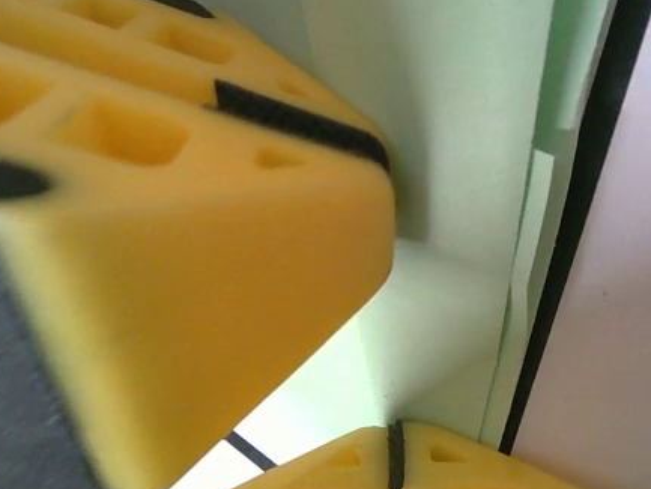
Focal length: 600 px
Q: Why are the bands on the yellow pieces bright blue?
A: The bands on the yellow pieces are actually black, not blue.
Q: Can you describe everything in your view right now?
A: Two chunky yellow pieces with black bands and recessed holes, which look like my gripper's fingers, fill the left and bottom of the view. Behind them are pale green surfaces that look like panels or card, with a bright white area lower down. A black strip runs down the right side, with a pale pinkish surface beyond it.
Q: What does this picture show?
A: It shows a close view of yellow gripper-like parts with black bands in front of pale green panels and a black strip.
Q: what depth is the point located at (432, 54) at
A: about 7.5cm
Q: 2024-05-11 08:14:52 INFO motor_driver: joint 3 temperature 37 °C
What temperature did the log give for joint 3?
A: 37 °C
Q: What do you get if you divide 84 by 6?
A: 14
